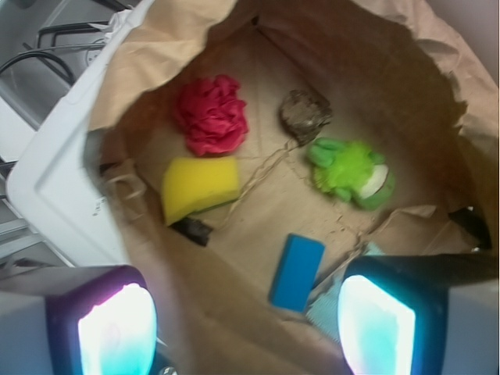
Which of the blue block seen at (297, 271) or the brown lumpy ball would a wiper moving downward from the image's top border reach sooner?
the brown lumpy ball
In the camera image, which way should you not move to go from the green fuzzy toy toward the yellow sponge, left or right?
right
If you read the image row by row starting at the bottom edge, which of the brown lumpy ball or the yellow sponge comes up first?
the yellow sponge
If the robot shifts sideways to the camera's left, does it go away from or toward the green fuzzy toy?
away from
Turned a quarter turn clockwise, would the yellow sponge sit above the brown lumpy ball in the picture?
yes
With a gradient filter shading the upper part of the frame, which of the green fuzzy toy or the blue block seen at (297, 271) receives heavier shading?
the green fuzzy toy
